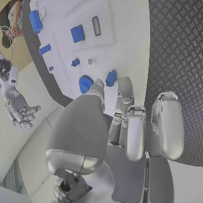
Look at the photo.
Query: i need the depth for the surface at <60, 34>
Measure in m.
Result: The camera is 0.154 m from the surface at <60, 34>.
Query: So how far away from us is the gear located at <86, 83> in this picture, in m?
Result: Its depth is about 0.191 m.
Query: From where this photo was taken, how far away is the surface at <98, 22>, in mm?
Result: Around 96 mm.
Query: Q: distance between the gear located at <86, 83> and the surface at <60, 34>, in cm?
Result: About 12.1 cm, straight-line.
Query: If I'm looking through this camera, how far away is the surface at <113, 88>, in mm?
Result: It's roughly 162 mm from the lens.
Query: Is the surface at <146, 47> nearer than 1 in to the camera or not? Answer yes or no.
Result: no
